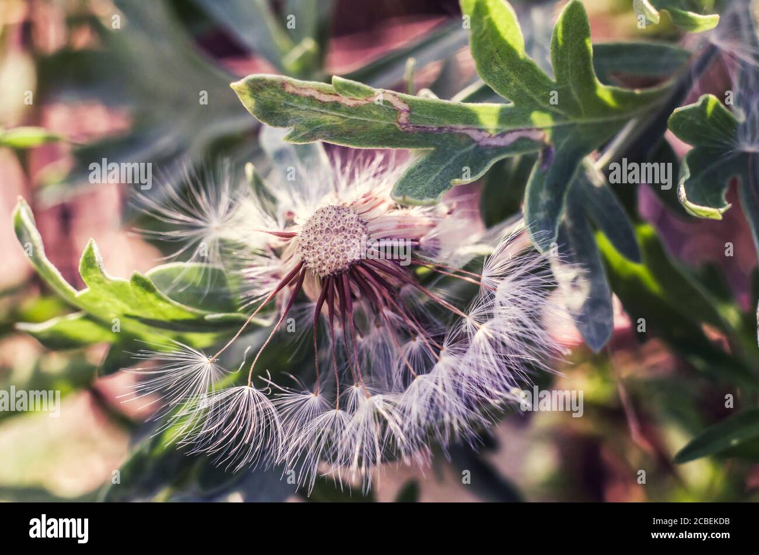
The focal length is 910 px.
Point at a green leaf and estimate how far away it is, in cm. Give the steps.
Location: (395, 127)
Edge pixels: (234, 88), (543, 146)
Span in the image = √((543 − 234)² + (146 − 88)²) = 314 px
Actual span ≈ 3.0 cm
Depth = focal length × actual span ÷ span in the image = 910 × 3.0 ÷ 314 = 8.7 cm
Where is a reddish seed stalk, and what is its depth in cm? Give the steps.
Location: (279, 324)
Edge pixels: (247, 386), (305, 269)
Span in the image = √((305 − 247)² + (386 − 269)²) = 131 px
Actual span ≈ 1.3 cm
Depth = focal length × actual span ÷ span in the image = 910 × 1.3 ÷ 131 = 9.0 cm
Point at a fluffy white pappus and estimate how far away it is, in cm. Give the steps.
Location: (209, 218)
Edge pixels: (134, 202), (280, 227)
Span in the image = √((280 − 134)² + (227 − 202)²) = 148 px
Actual span ≈ 1.8 cm
Depth = focal length × actual span ÷ span in the image = 910 × 1.8 ÷ 148 = 11.1 cm
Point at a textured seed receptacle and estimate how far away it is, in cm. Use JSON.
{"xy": [331, 240], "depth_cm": 8.9}
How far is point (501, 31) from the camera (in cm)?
8.9
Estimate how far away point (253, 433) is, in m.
0.097
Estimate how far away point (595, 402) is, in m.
0.145
